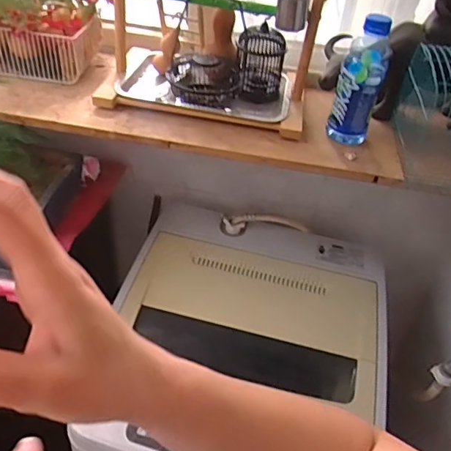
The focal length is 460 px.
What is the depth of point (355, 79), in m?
0.711
